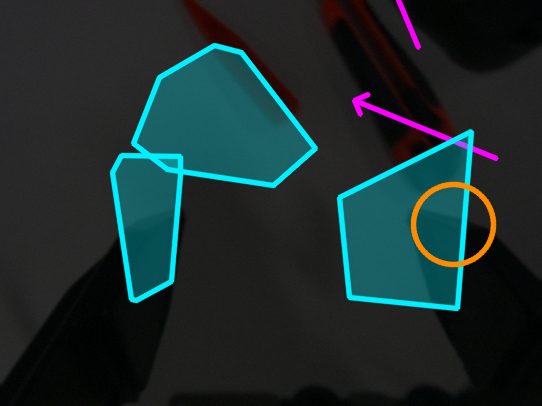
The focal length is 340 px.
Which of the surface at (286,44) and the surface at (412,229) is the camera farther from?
the surface at (286,44)

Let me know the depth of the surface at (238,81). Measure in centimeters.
16.2 centimeters

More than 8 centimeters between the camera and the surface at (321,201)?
yes

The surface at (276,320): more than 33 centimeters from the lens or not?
no

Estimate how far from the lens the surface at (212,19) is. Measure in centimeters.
15.6 centimeters

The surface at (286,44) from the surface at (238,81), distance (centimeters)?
3.4 centimeters

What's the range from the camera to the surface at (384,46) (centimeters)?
17.2 centimeters

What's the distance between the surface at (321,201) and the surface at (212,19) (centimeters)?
10.1 centimeters

